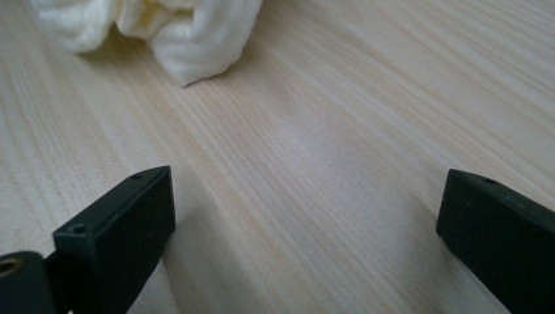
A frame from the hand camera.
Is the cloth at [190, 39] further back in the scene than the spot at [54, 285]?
yes
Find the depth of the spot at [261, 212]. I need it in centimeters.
10.1
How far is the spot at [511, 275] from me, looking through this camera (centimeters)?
6.3
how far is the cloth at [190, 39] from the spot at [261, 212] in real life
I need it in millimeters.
75
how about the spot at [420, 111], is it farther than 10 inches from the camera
no
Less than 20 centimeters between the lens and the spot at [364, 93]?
yes
